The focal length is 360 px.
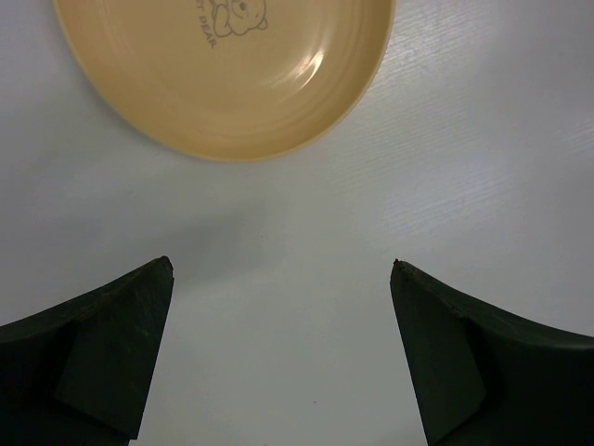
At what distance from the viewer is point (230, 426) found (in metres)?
0.35

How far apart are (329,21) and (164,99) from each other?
0.12 metres

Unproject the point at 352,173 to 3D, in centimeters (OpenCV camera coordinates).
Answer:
(4.0, -3.9, 28.3)

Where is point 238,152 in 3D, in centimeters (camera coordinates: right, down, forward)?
(-4.4, -5.0, 25.9)

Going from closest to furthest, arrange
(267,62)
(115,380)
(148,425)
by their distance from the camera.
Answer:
(115,380)
(267,62)
(148,425)

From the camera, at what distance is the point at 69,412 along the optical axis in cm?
7.9

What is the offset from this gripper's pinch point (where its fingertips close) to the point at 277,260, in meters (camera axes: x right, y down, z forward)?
(-0.012, 0.012, 0.148)

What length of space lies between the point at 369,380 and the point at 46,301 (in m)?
0.29

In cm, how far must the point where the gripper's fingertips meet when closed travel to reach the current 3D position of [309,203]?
14.2

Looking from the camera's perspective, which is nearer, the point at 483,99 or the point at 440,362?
the point at 440,362

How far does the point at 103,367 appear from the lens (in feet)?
0.31

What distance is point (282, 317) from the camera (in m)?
0.32

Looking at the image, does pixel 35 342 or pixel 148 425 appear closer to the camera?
pixel 35 342

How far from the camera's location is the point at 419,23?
0.834ft

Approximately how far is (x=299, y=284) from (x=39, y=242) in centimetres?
19.9

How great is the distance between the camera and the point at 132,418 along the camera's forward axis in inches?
4.33

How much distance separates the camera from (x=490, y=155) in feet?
0.97

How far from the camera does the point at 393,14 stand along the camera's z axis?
0.23 metres

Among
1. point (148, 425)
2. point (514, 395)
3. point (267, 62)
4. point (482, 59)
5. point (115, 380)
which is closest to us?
point (514, 395)

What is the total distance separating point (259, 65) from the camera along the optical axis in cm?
24.4

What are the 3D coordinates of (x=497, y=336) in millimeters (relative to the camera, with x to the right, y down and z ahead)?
(40, 23, 73)

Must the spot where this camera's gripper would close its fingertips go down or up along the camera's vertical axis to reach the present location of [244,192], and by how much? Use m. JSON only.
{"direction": "up", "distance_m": 0.042}

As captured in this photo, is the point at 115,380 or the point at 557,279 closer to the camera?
the point at 115,380

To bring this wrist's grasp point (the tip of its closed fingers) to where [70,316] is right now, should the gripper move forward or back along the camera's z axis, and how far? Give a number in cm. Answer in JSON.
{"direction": "back", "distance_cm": 6.4}

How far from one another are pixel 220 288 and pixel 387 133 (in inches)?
7.10

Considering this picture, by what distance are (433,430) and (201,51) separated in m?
0.24

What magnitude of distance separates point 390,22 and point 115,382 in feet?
0.79
